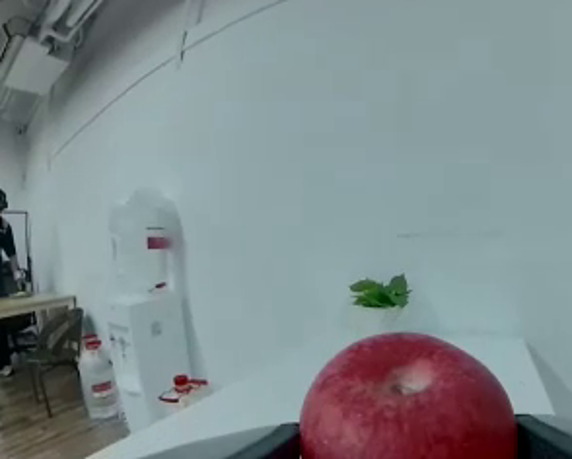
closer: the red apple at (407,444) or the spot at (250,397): The red apple at (407,444)
